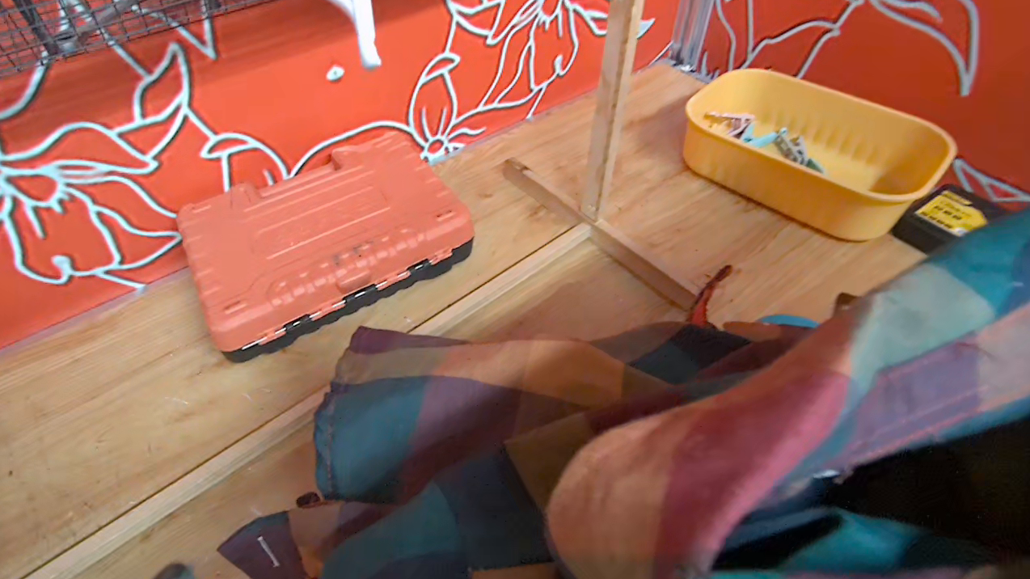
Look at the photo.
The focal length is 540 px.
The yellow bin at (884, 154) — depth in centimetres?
62.1 cm.
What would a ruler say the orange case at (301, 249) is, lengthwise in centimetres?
26.2 cm.
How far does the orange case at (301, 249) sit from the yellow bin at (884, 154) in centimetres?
65.6 cm.
